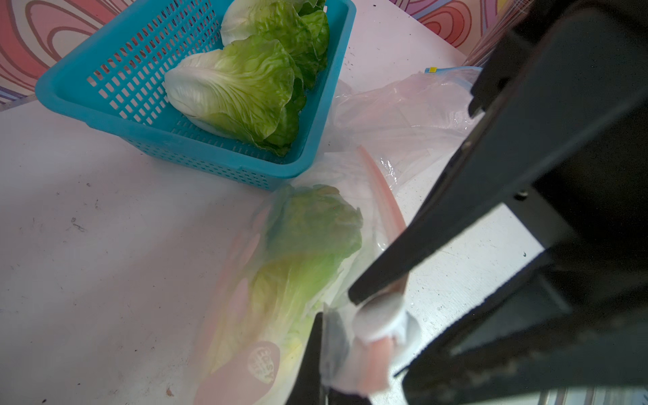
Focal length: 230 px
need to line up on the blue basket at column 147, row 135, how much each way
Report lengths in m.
left: 0.163 / up: 0.043

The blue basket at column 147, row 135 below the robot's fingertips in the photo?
no

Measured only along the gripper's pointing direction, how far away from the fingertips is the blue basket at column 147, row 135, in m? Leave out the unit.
0.148

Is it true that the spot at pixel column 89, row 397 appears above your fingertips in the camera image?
no

